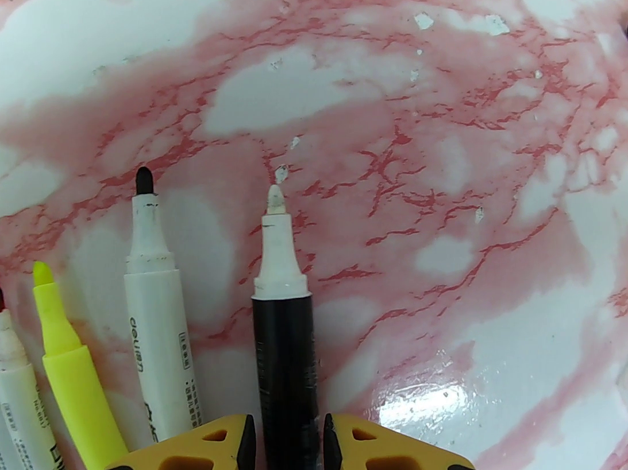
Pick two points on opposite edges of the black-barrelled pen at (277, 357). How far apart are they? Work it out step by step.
True span ~ 1.4 cm
Edges: (256, 359), (315, 355)
Span in pixels = sqrt((315 - 256)**2 + (359 - 355)**2) = 59 px
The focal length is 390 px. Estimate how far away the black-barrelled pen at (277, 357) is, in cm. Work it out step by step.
Distance = focal length * true span / span in pixels = 390 * 1.4 / 59 = 9.3 cm
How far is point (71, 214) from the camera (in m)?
0.101
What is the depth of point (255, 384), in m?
0.100
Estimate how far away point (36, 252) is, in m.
0.100
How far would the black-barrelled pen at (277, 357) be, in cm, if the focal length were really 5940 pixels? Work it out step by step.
Distance = focal length * true span / span in pixels = 5940 * 1.4 / 59 = 140.9 cm
